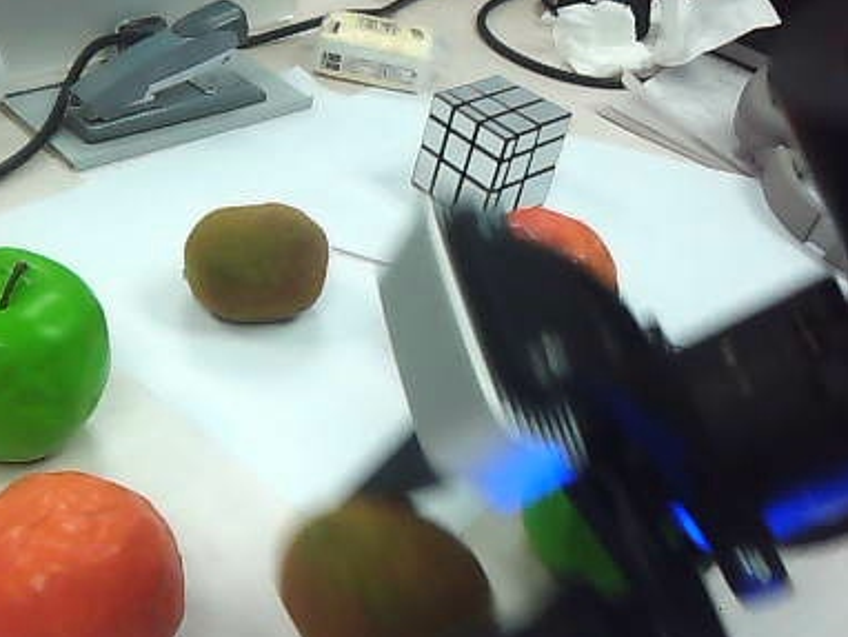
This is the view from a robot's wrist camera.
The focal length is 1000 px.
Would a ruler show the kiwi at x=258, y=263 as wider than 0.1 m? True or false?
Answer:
False
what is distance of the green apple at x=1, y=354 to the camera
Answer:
Approx. 0.363 m
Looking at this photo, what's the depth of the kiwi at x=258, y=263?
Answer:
Approx. 0.464 m
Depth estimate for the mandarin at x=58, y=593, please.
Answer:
Approx. 0.288 m
